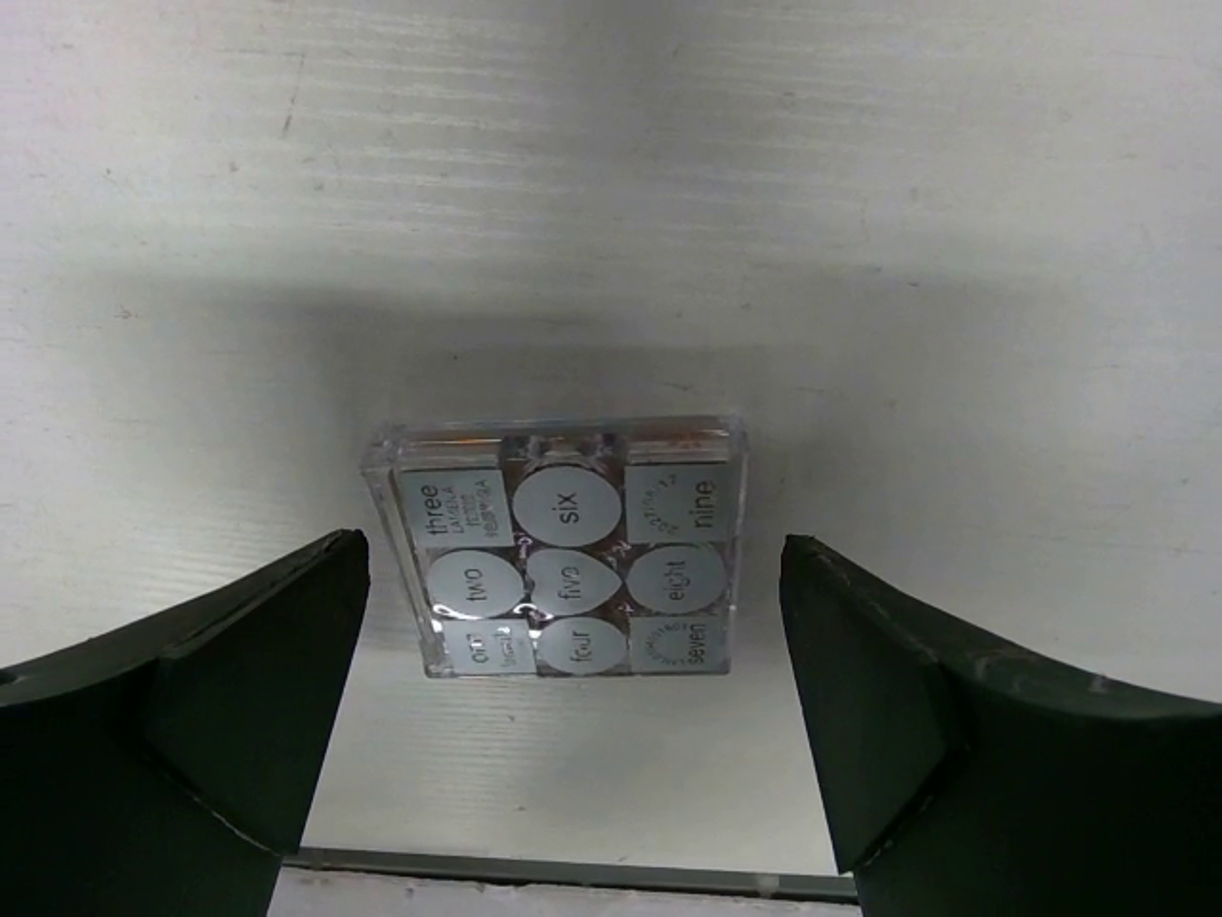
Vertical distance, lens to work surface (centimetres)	11.6
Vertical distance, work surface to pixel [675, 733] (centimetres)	0.0
